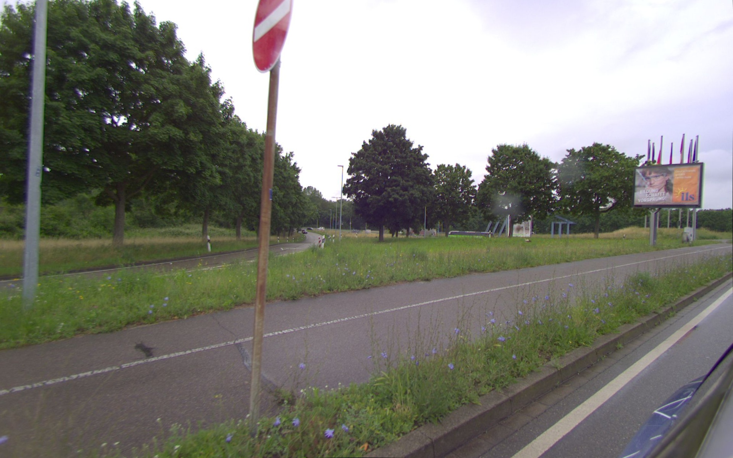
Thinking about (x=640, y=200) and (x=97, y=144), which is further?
(x=640, y=200)

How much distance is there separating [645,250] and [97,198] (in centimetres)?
3175

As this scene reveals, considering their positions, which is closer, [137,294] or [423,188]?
[137,294]

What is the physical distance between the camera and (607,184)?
46381 mm

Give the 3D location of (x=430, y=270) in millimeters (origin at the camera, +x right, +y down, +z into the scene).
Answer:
(1798, 1149, 9845)

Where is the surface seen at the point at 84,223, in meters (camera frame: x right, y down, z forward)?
(-37.37, -0.20, 51.16)

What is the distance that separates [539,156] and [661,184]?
97.1 feet

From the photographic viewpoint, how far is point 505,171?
54261 millimetres

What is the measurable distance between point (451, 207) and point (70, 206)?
5781cm

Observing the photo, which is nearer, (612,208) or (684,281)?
(684,281)

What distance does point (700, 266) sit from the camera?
437 inches

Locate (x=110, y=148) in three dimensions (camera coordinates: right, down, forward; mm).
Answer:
(-12275, -3577, 18560)

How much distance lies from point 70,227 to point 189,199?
36867 mm

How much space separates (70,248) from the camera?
61.2 feet

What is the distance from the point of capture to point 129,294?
629 cm

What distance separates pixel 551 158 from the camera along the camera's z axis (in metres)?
54.4

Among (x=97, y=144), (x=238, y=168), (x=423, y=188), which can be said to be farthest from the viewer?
(x=423, y=188)

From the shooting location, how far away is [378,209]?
152 feet

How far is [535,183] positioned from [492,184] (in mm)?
5508

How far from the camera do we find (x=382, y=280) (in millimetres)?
8327

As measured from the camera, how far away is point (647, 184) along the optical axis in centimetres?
2631

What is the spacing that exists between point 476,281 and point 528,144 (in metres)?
54.0

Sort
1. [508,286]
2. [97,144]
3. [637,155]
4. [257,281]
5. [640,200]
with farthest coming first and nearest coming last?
[637,155], [640,200], [97,144], [508,286], [257,281]
